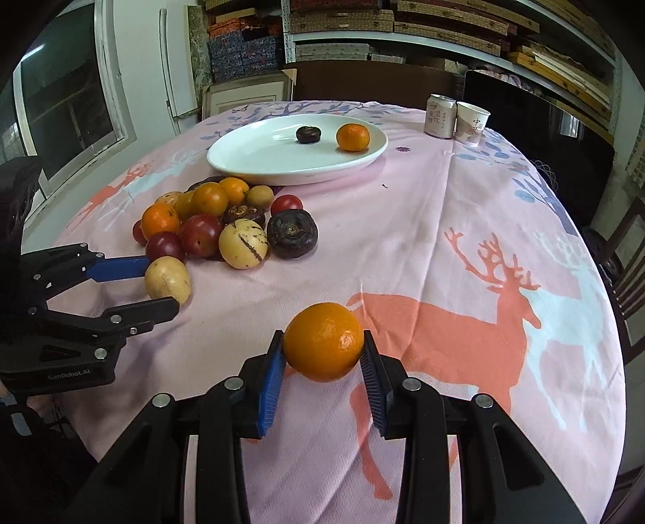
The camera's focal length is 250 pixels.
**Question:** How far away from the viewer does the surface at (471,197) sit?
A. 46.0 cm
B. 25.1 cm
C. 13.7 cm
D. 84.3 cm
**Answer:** B

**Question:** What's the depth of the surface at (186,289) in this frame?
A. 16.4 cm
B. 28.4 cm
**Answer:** A

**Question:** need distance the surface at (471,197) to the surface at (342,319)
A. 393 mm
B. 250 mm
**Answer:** B

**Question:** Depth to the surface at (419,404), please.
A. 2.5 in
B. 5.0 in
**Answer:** A

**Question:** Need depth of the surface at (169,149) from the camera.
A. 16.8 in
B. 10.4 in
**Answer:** A

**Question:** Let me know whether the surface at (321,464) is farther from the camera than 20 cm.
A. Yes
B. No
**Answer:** B

